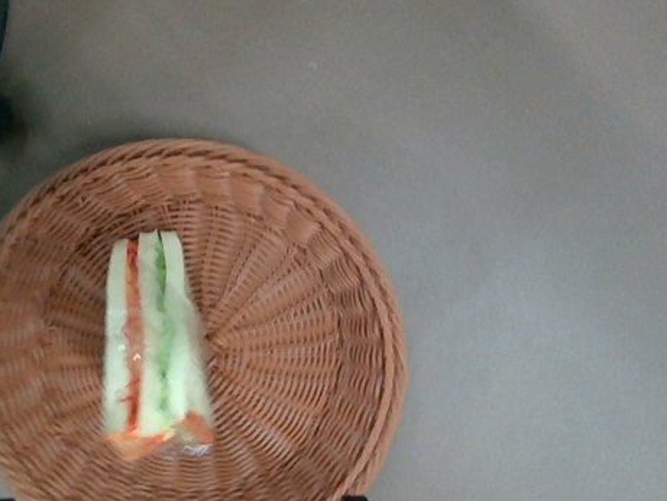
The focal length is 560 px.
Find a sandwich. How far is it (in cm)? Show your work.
Pixel: (158, 348)
Opposite edges: (138, 236), (160, 445)
Size in pixels = √((160 − 138)² + (445 − 236)²) = 210 px
Physical size ≈ 13.5 cm
Depth = focal length × physical size ÷ size in pixels = 560 × 13.5 ÷ 210 = 36.0 cm
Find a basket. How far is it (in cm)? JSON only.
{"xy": [268, 217], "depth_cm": 37.7}
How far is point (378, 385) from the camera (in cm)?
37.5
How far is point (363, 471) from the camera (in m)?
0.378
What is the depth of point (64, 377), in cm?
40.0
